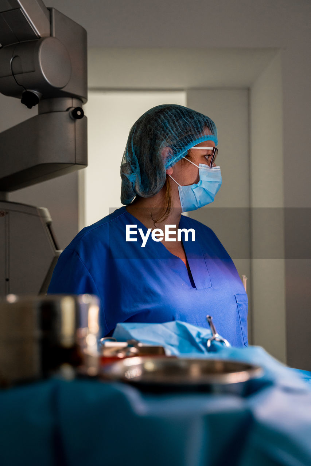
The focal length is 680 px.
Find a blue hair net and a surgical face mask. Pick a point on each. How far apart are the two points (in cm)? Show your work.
Blue hair net: at (153, 145), depth ≈ 162.3 cm
Surgical face mask: at (200, 189), depth ≈ 170.1 cm
Gap across the image ≈ 15.5 cm
Depth gap = 170.1 − 162.3 = 7.8 cm
Distance = √(gap across the image² + depth gap²) = √(15.5² + 7.8²) = 17.4 cm
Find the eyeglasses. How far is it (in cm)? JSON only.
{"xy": [211, 155], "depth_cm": 170.2}
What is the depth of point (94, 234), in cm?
149.3
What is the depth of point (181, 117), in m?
1.646
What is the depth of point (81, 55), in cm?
174.7
